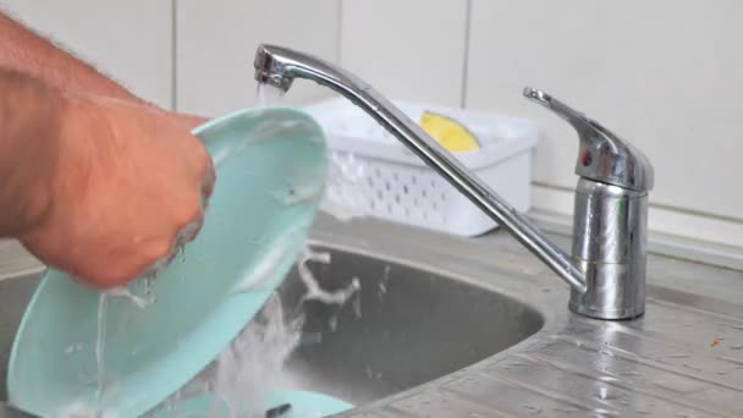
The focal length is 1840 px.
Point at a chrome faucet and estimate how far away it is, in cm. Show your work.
Position in the image: (595, 192)
Edge pixels: (262, 45), (643, 254)
Size in pixels = √((643 − 262)² + (254 − 45)²) = 435 px
Physical size ≈ 23.8 cm
Distance = focal length × physical size ÷ size in pixels = 1840 × 23.8 ÷ 435 = 100.7 cm
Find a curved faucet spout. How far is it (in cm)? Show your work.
Position in the image: (418, 143)
Edge pixels: (262, 45), (584, 280)
Size in pixels = √((584 − 262)² + (280 − 45)²) = 399 px
Physical size ≈ 21.2 cm
Distance = focal length × physical size ÷ size in pixels = 1840 × 21.2 ÷ 399 = 97.8 cm
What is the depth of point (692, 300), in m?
1.074
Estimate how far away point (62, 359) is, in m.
0.977
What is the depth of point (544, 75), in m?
1.212
